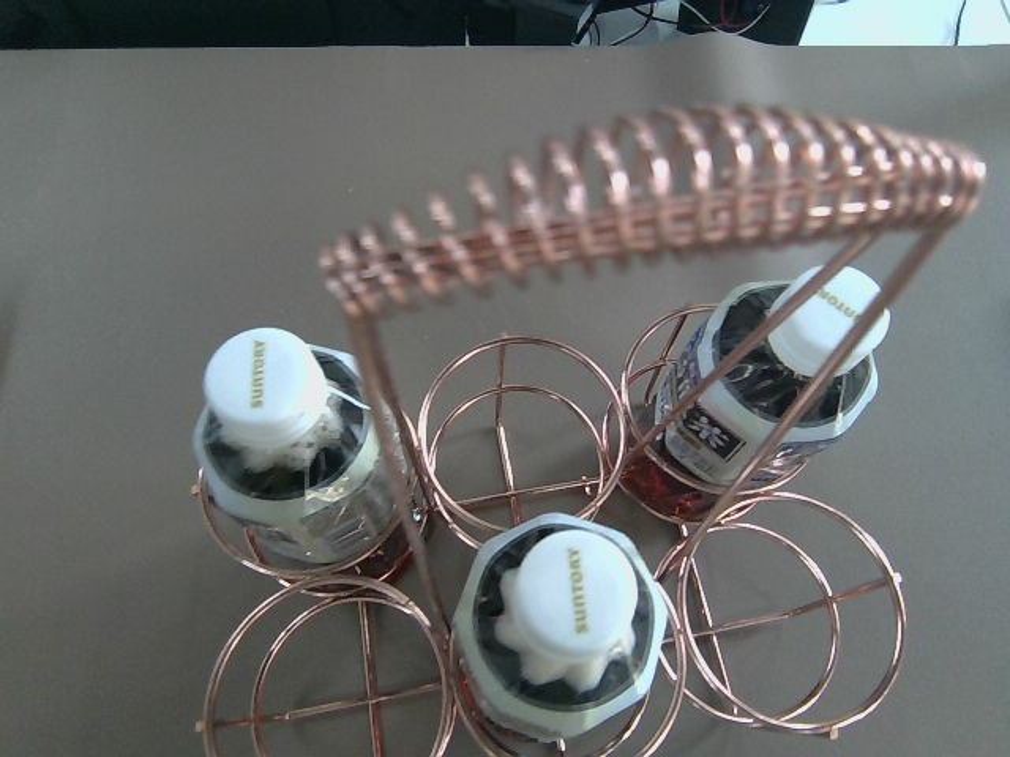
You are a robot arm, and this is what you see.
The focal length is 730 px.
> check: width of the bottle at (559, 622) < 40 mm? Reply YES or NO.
NO
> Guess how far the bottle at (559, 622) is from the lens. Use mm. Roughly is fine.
177
